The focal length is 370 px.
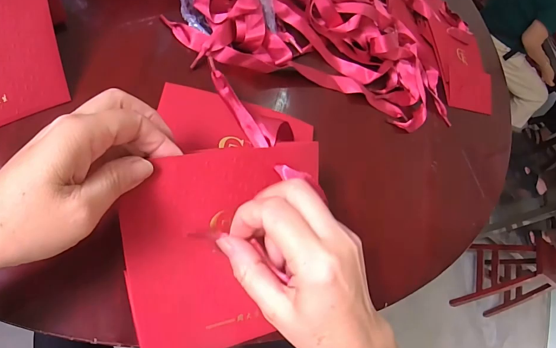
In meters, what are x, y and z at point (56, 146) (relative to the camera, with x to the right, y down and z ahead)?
(-0.095, -0.015, 0.137)

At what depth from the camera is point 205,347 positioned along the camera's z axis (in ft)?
0.734

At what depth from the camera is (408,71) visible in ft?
1.475

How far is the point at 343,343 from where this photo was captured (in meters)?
0.191

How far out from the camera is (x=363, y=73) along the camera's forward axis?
41.1 centimetres

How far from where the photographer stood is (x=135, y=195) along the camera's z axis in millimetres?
195

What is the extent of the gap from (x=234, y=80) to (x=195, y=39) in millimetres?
56

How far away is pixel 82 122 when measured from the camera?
0.487 ft

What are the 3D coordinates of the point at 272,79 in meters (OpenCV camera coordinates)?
(-0.003, -0.096, 0.366)

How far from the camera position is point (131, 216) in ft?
0.642

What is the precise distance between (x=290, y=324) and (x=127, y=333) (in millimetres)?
117

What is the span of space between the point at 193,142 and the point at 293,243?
140 millimetres

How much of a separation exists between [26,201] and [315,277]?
0.143 meters

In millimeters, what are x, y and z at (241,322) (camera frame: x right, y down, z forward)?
(-24, 104, 241)

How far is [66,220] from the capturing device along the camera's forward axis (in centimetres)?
13.5

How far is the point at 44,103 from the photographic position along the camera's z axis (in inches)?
9.67
